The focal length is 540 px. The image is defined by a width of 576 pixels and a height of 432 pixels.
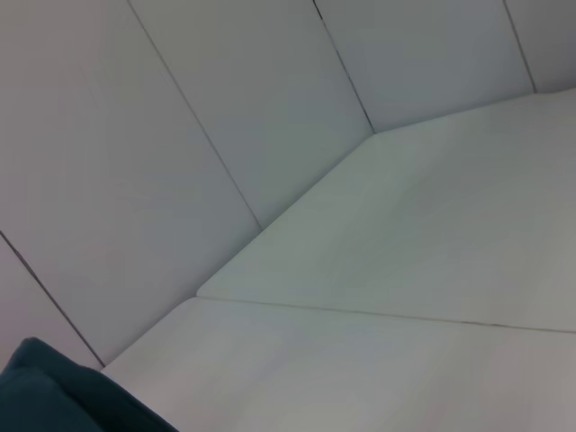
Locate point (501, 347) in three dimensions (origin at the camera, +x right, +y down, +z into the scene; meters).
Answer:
(0.176, 0.109, 0.465)

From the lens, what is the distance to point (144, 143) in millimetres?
939

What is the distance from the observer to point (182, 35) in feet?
3.22

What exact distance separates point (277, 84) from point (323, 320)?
612mm

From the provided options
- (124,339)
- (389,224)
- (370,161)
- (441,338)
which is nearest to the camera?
(441,338)

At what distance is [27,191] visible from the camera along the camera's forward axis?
0.83 m

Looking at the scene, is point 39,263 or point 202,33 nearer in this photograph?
point 39,263

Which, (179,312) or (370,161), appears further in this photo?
(370,161)

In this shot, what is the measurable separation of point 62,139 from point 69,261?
0.624 ft

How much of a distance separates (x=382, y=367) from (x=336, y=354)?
7.1cm

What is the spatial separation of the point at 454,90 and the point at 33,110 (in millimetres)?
746

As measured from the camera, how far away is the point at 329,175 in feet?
3.83

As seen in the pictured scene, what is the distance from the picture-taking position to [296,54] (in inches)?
44.84

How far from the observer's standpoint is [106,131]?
2.949 ft

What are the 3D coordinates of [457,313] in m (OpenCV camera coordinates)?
(0.161, 0.093, 0.536)

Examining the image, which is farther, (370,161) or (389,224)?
(370,161)

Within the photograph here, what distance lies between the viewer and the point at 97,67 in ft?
2.92

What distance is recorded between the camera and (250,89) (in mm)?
1073

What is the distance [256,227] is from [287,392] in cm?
54.7

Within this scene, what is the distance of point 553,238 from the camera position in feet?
1.85

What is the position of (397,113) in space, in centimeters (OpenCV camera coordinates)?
(22.7, -22.9, 119.1)

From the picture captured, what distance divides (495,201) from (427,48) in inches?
18.29

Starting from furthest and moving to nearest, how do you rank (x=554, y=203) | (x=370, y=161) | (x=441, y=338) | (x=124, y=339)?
(x=370, y=161)
(x=124, y=339)
(x=554, y=203)
(x=441, y=338)
